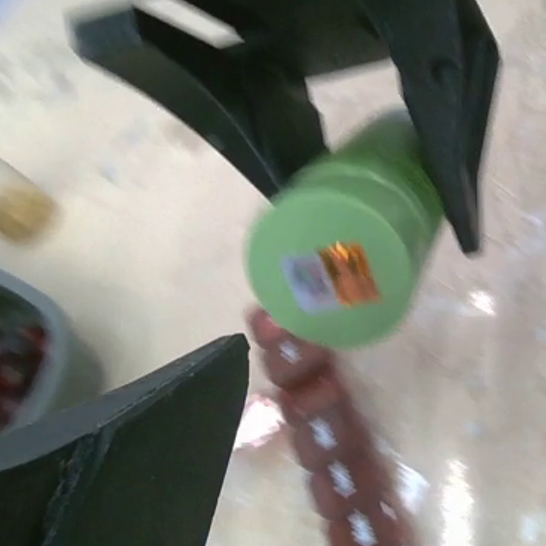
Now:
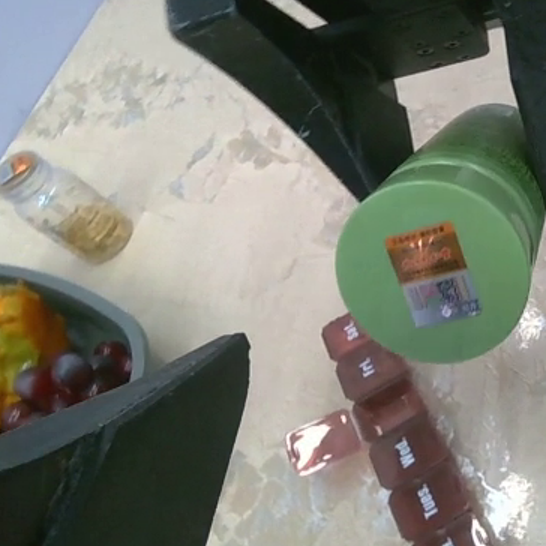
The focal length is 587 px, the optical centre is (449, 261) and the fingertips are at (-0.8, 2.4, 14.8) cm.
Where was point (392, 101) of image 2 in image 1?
[301, 102]
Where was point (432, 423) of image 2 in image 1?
[352, 406]
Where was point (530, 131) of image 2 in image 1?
[423, 141]
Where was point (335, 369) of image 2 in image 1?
[262, 355]
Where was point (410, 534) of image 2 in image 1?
[327, 512]
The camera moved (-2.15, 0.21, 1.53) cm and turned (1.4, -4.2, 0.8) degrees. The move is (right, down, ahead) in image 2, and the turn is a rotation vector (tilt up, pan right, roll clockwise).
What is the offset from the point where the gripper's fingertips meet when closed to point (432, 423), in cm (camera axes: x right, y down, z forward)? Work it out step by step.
Same point in image 1: (352, 406)
Lens distortion: small
Corrected for the turn = (352, 406) rotated by (-1.4, 4.2, -0.8) degrees = (397, 421)
Disparity in x = 397 - 432 = -35 px
Pixels from centre = 397 - 449 = -52 px
Depth = (focal length * move right - pixels from centre * move ahead) / disparity = (587 * (-2.15) - (-52) * 1.53) / (-35) = (-1262.05 - (-79.56)) / (-35) = -1182.49 / (-35) = 33.8 cm
Right of the camera = (x - centre x) * depth / focal length = (432 - 449) * 33.8 / 587 = -1.0 cm
Down from the camera = (y - centre y) * depth / focal length = (423 - 261) * 33.8 / 587 = 9.3 cm
From the fingertips = (right, down, depth) - fingertips = (-1.0, 9.3, 33.8) - (-0.8, 2.4, 14.8) = (-0.2, 6.9, 19.0) cm
Between the fingers? no
